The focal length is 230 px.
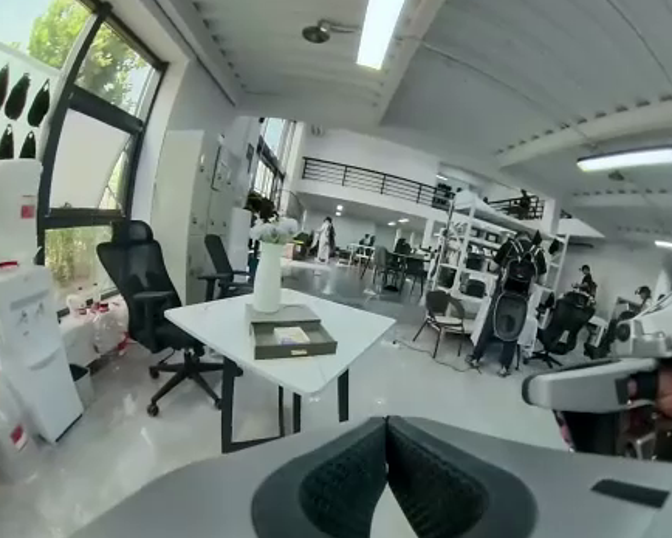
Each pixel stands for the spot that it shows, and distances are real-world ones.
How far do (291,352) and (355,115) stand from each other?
10.723ft

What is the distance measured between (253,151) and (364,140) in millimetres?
2722

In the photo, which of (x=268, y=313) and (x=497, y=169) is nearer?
(x=268, y=313)

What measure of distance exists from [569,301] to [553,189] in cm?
240.1

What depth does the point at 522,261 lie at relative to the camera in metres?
1.731

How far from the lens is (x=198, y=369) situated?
4.763 feet

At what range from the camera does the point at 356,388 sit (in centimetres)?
164.3

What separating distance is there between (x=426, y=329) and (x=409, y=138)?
8.932 ft

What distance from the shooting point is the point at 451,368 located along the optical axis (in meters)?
2.036

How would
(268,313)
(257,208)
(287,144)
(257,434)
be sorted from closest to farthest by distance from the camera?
(268,313) → (257,434) → (257,208) → (287,144)

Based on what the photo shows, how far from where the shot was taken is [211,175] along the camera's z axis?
7.094 ft

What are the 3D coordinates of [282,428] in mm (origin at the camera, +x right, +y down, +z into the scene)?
(-334, 869, 1130)

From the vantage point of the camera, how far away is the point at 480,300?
9.325ft

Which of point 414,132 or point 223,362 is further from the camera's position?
point 414,132

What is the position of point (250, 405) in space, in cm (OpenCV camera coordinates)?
(-58.2, 84.1, 133.1)

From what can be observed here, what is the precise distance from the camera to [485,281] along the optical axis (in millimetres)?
2946

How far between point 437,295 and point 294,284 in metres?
2.269

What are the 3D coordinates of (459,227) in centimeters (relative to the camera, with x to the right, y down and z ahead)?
(168.8, -63.6, 298.7)

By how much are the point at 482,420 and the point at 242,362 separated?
1.726m

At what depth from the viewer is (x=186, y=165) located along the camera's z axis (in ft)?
6.216

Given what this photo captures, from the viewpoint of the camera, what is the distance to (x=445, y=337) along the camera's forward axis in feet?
9.262

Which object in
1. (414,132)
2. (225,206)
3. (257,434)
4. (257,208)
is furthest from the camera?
(257,208)
